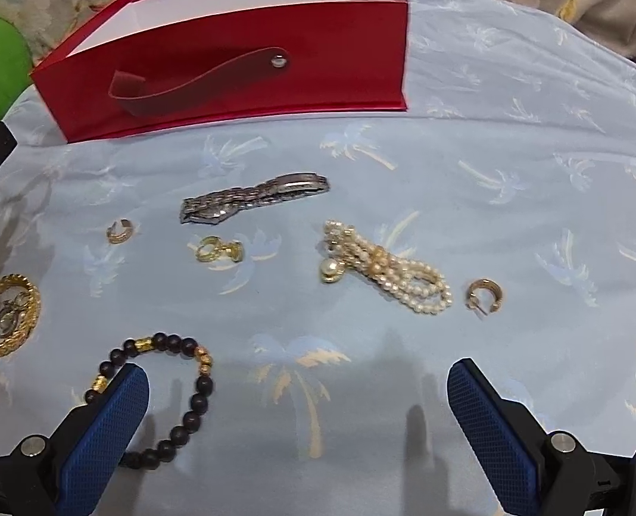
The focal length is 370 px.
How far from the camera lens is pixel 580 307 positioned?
15.6cm

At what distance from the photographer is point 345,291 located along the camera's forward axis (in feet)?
0.563

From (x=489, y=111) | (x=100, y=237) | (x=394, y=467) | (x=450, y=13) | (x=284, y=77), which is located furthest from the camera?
(x=450, y=13)

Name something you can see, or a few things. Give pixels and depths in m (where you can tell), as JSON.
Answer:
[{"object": "dark bead bracelet", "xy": [179, 388]}, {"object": "silver watch", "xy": [251, 197], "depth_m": 0.211}, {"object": "gold ring", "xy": [119, 230]}, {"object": "gold hoop", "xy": [482, 293]}, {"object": "gold chain bangle", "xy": [5, 314]}, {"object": "pearl bracelet", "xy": [386, 269]}]

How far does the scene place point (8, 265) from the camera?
196 millimetres

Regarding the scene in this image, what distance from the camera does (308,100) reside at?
10.89 inches

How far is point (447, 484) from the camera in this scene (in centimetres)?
11.2

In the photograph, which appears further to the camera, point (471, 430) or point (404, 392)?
point (404, 392)

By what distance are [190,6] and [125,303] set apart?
427mm

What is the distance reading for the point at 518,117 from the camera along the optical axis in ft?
0.904

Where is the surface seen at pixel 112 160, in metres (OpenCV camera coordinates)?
(-0.164, -0.079, 0.256)

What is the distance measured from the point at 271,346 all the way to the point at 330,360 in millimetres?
26

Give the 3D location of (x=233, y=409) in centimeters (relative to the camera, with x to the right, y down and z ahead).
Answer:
(-3.4, 6.1, 13.7)

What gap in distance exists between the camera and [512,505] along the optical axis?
6.3 centimetres

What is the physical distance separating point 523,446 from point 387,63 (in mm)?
261

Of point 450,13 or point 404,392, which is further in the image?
point 450,13

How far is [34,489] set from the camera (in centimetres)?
4.6

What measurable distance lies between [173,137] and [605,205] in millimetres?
329
